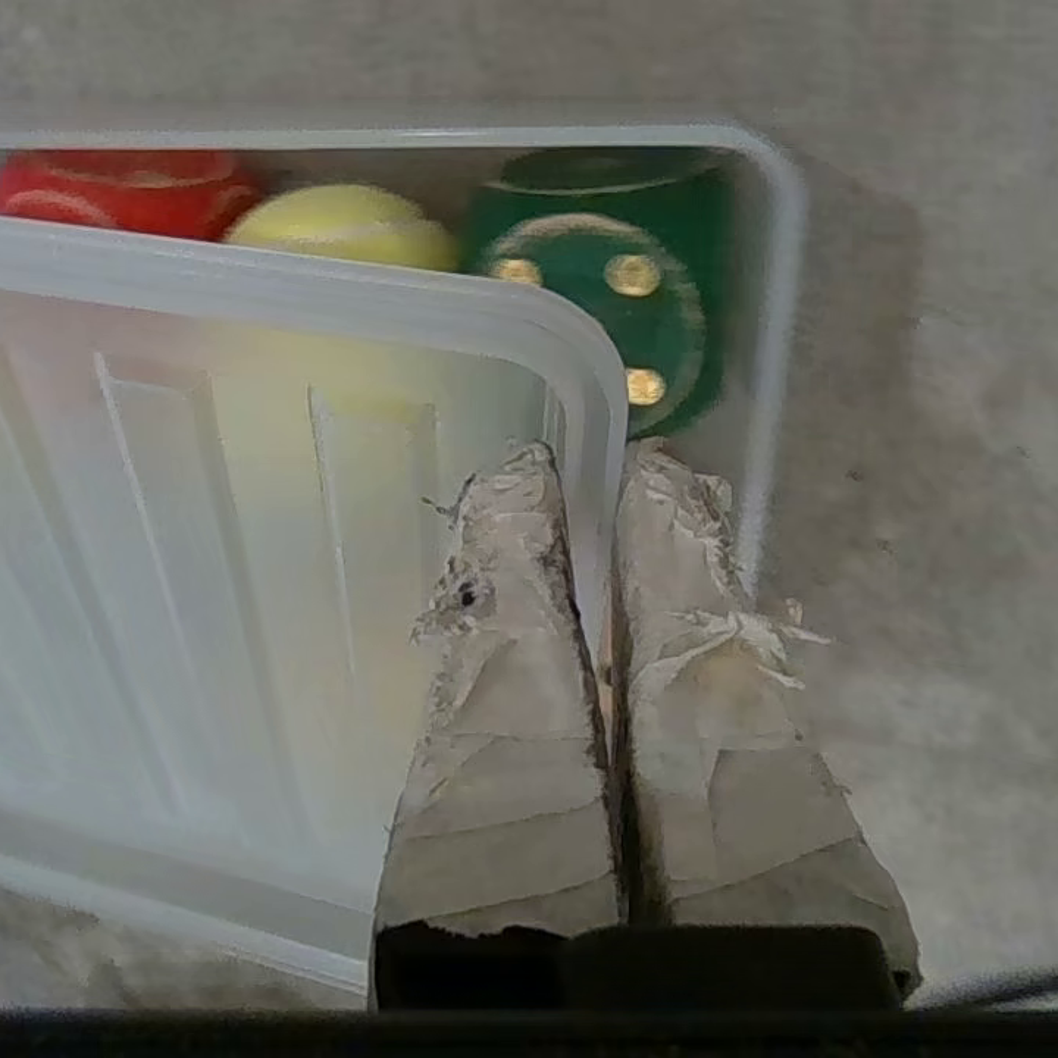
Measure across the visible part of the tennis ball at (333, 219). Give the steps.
Real span ~ 4.0 cm
Edge pixels: (254, 208), (448, 235)
Span in pixels = sqrt((448 - 254)**2 + (235 - 208)**2) = 196 px
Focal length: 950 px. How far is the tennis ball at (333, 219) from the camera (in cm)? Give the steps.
Depth = focal length * real span / span in pixels = 950 * 4.0 / 196 = 19.4 cm
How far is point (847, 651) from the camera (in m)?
0.252
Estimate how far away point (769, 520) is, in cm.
24.1
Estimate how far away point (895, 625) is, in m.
0.245
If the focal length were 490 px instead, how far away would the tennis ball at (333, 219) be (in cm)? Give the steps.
Depth = focal length * real span / span in pixels = 490 * 4.0 / 196 = 10.0 cm
